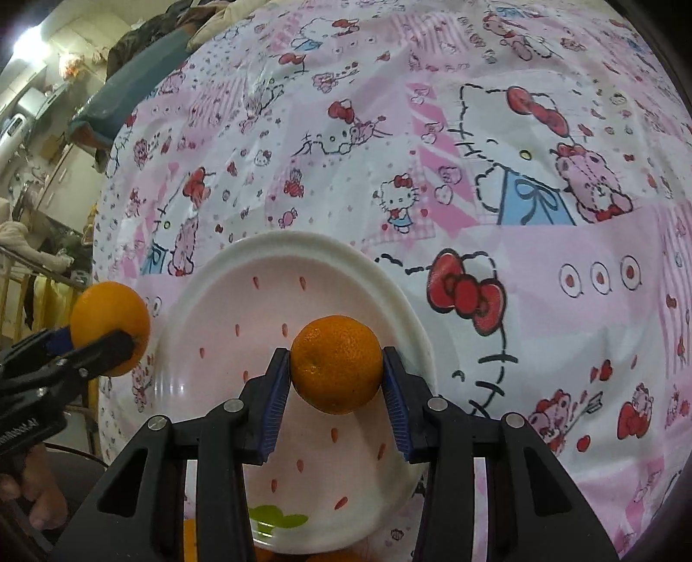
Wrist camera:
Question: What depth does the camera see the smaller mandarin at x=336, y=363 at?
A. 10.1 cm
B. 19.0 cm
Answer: A

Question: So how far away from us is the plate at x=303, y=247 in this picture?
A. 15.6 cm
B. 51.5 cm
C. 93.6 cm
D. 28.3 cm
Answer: A

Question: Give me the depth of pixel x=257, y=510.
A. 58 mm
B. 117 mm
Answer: B

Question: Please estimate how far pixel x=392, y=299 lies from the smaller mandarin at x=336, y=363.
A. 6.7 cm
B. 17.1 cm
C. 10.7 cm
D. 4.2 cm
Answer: D

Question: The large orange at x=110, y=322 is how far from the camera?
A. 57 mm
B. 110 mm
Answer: B

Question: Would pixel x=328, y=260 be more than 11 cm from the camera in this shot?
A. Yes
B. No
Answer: A

